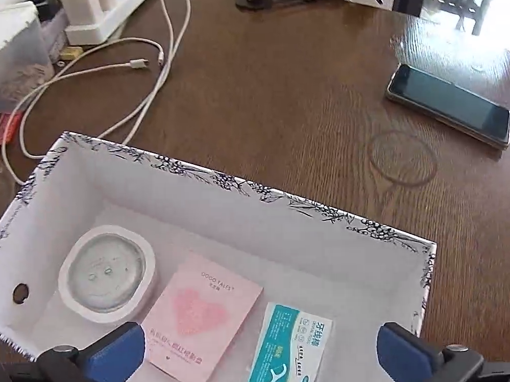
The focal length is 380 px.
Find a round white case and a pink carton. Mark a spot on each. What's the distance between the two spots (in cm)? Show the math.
Round white case: pixel (106, 273), depth ≈ 27.4 cm
Pink carton: pixel (202, 321), depth ≈ 26.8 cm
Difference in the image plane ≈ 8.3 cm
Depth difference = 27.4 - 26.8 = 0.6 cm
Distance = sqrt(difference in the image plane^2 + depth difference^2) = sqrt(8.3^2 + 0.6^2) = 8.3 cm
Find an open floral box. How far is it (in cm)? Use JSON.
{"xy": [169, 165], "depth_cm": 24.8}
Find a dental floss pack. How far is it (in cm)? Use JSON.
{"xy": [288, 354], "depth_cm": 25.2}
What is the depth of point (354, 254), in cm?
25.3
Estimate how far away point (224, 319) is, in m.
0.269
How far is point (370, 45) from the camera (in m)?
0.463
